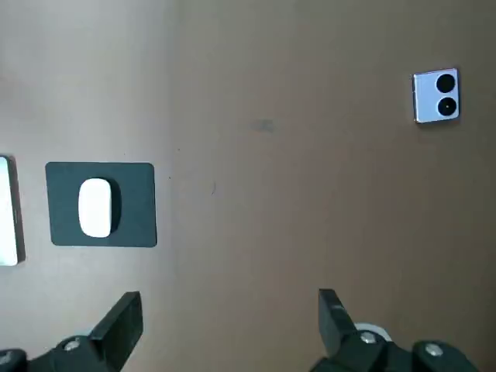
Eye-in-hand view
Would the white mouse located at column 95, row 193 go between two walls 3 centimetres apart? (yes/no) no
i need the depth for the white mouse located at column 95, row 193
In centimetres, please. approx. 55.4 centimetres
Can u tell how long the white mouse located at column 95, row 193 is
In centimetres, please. approx. 11.0 centimetres
